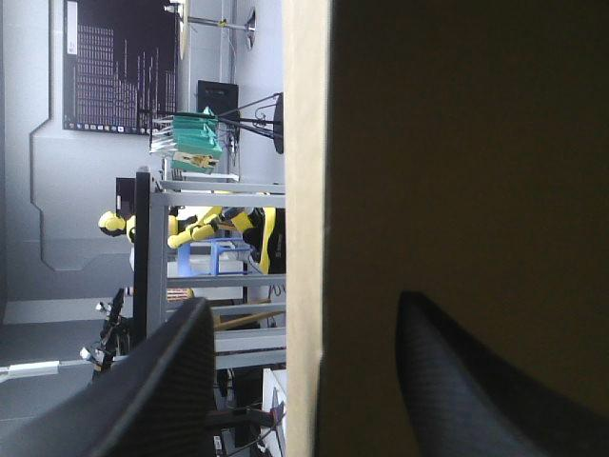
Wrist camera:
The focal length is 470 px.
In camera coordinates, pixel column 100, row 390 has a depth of 0.076 meters.
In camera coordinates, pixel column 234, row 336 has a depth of 2.073 meters.
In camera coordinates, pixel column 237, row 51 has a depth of 5.979 meters.
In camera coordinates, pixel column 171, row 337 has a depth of 0.094 meters.
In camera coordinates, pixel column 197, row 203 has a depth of 1.931 meters.
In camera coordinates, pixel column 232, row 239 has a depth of 4.897 meters.
